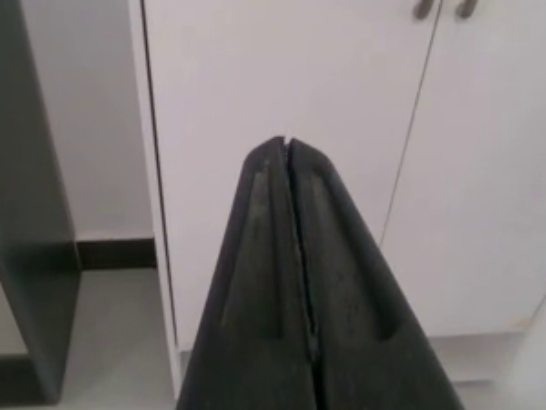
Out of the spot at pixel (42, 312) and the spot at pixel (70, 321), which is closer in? The spot at pixel (42, 312)
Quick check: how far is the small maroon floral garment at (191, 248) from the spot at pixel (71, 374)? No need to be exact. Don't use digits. Not in frame
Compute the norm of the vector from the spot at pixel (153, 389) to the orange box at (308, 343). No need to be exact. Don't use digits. Can't see any orange box
